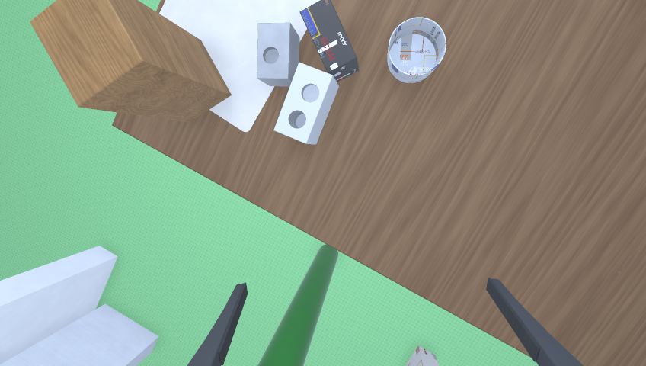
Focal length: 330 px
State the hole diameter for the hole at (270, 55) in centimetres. Roughly 2 cm.
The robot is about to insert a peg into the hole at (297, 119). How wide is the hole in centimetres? Roughly 2 cm.
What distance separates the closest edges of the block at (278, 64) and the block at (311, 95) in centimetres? Roughly 1 cm.
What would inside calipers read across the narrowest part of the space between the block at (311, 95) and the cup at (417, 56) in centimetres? Roughly 7 cm.
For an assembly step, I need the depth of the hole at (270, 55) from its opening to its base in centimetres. Roughly 1 cm.
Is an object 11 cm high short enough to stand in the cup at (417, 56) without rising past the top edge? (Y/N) N.
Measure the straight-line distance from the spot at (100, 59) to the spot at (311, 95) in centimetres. Roughly 22 cm.
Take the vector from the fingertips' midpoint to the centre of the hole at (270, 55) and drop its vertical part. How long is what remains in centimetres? Roughly 21 cm.
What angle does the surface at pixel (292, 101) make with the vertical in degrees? Roughly 90 deg.
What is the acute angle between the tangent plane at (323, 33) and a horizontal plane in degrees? Roughly 0 deg.
